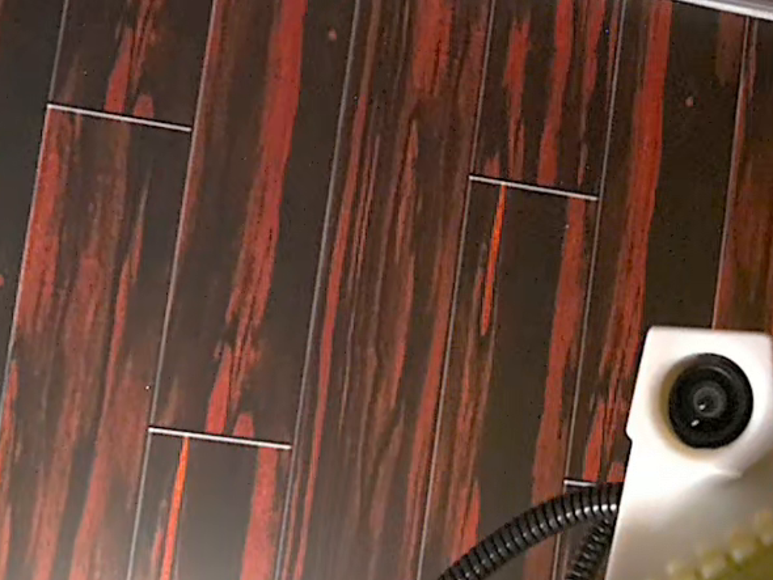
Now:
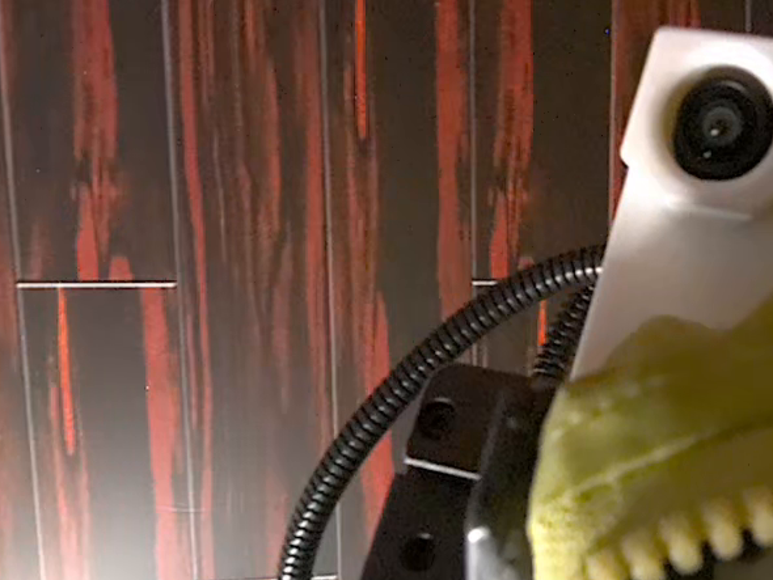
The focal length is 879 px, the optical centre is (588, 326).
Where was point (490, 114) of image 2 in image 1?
[601, 328]
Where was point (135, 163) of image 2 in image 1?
[277, 332]
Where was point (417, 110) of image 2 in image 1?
[535, 316]
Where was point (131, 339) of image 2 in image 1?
[241, 494]
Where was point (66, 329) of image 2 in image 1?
[183, 476]
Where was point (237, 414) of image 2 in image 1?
out of view
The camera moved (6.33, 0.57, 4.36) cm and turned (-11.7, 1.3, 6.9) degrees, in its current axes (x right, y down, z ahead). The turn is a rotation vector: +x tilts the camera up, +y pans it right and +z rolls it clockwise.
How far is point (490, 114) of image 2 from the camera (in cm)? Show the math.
In image 1: (601, 328)
Lens distortion: small, but non-square pixels can throw off triangulation
Depth by eye ~ 70.0 cm
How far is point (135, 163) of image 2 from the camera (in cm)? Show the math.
In image 1: (277, 332)
Lens distortion: small, but non-square pixels can throw off triangulation
Depth by eye ~ 66.2 cm
